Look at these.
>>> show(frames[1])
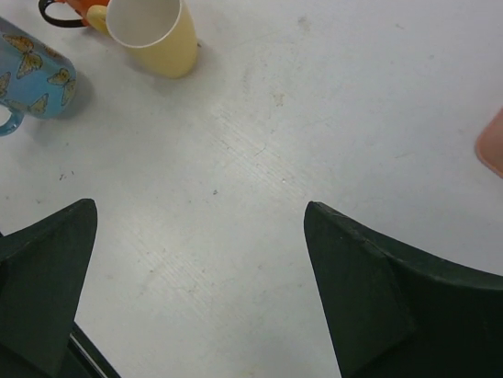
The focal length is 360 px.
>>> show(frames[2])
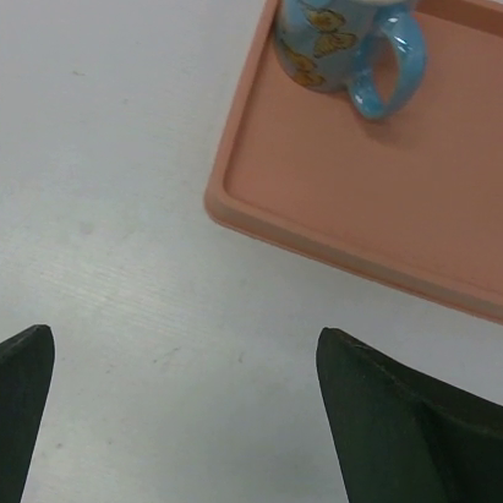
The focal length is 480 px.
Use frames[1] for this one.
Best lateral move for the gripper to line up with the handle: left.
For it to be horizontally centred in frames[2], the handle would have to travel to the left.
